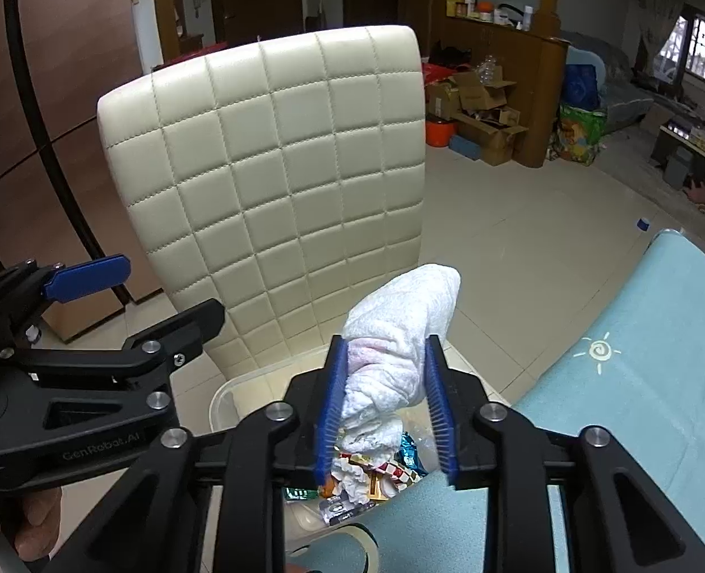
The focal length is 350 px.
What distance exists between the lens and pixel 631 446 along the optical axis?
7.15 inches

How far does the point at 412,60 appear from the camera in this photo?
35.1 centimetres

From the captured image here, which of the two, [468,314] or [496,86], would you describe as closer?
[468,314]

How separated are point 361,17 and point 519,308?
9.711 feet

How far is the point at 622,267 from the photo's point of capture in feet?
4.224

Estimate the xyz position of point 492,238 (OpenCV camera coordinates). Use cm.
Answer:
(63.2, -21.4, 146.9)

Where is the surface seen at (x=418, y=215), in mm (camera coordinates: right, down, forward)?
(99, -106, 505)

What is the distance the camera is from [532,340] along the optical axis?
1.105 metres

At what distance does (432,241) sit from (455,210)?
0.273 m

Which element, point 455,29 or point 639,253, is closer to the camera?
point 639,253

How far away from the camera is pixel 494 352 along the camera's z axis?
109.2 cm

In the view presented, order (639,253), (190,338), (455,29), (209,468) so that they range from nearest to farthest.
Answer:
1. (209,468)
2. (190,338)
3. (639,253)
4. (455,29)

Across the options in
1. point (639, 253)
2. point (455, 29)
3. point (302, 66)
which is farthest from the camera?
point (455, 29)

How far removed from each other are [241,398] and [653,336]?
19.36 inches

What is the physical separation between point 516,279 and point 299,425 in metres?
1.395

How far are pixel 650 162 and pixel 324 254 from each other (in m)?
3.216

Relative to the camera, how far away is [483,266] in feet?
4.451

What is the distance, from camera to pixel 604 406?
21.0 cm

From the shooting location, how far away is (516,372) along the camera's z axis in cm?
103.0

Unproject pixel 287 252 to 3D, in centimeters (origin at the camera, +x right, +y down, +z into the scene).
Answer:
(-8.6, -4.4, 45.3)

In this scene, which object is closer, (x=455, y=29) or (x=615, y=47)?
(x=455, y=29)

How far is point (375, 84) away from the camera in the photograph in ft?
1.172

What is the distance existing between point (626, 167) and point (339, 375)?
297.5cm
